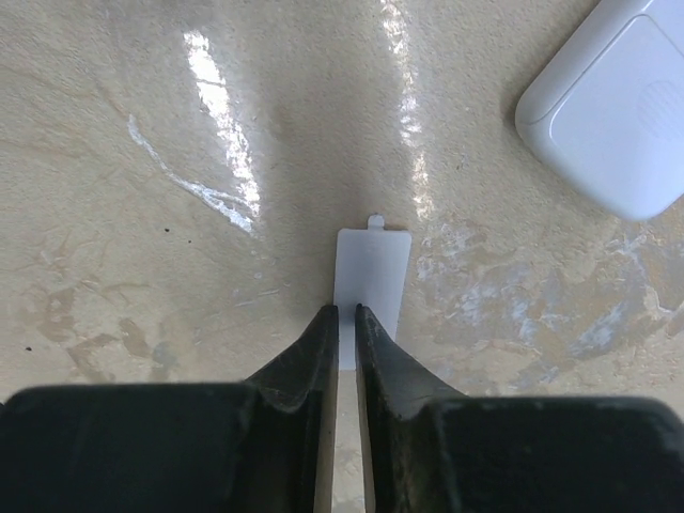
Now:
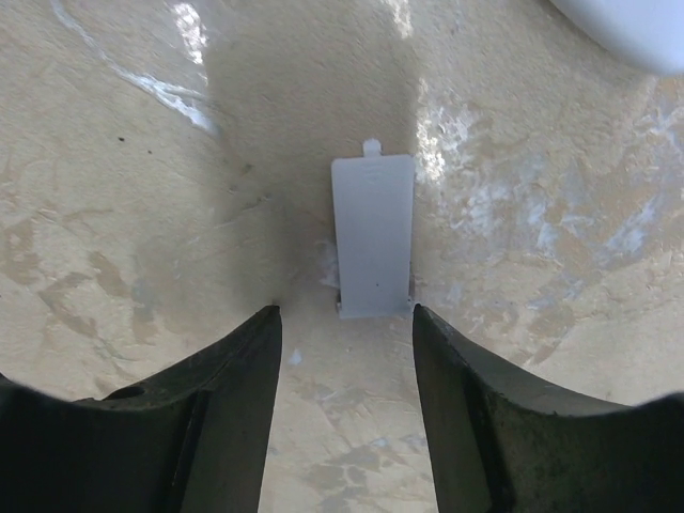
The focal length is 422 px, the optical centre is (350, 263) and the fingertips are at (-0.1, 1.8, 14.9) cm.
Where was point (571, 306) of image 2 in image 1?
[547, 387]
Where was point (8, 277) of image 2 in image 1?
[42, 334]
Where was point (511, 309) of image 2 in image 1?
[493, 387]
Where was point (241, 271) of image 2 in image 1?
[254, 342]
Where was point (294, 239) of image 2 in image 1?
[305, 319]
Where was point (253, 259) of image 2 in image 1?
[267, 332]
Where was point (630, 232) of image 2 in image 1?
[599, 329]
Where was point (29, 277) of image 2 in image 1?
[62, 335]
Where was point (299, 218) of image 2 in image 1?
[312, 302]
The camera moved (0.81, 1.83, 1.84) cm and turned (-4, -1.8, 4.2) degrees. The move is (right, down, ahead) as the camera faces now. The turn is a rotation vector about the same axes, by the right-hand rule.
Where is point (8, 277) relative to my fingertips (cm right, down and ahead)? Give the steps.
Match in image 1: (42, 334)
Lens distortion: small
Without the rotation = (42, 334) rotated by (4, 1.8, -4.2) degrees = (70, 324)
Disparity in x = 70 − 8 = 62 px
Pixels from centre = 70 − 350 = -280 px
Depth = (focal length × move right − pixels from centre × move ahead) ÷ disparity = (422 × 0.81 − (-280) × 1.84) ÷ 62 = (341.82 − (-515.2)) ÷ 62 = 857.02 ÷ 62 = 13.8 cm
Right of the camera ≈ -11.4 cm
Down from the camera ≈ 0.5 cm
From the fingertips = (right, down, depth) − fingertips = (-11.4, 0.5, 13.8) − (-0.1, 1.8, 14.9) = (-11.3, -1.3, -1.1) cm
Between the fingers? no
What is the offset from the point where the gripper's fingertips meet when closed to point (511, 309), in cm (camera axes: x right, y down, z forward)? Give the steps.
Match in image 1: (493, 387)
Lens distortion: small
Without the rotation = (493, 387) rotated by (4, 1.8, -4.2) degrees = (513, 346)
Disparity in y = 346 − 309 = 37 px
Pixels from centre = 346 − 263 = 83 px
Depth = (focal length × move down − pixels from centre × move ahead) ÷ disparity = (422 × 1.83 − 83 × 1.84) ÷ 37 = (772.26 − 152.72) ÷ 37 = 619.54 ÷ 37 = 16.7 cm
Right of the camera = (x − centre x) × depth ÷ focal length = (511 − 350) × 16.7 ÷ 422 = 6.4 cm
Down from the camera = (y − centre y) × depth ÷ focal length = (309 − 263) × 16.7 ÷ 422 = 1.8 cm
From the fingertips = (right, down, depth) − fingertips = (6.4, 1.8, 16.7) − (-0.1, 1.8, 14.9) = (6.5, 0.0, 1.8) cm
Between the fingers? no
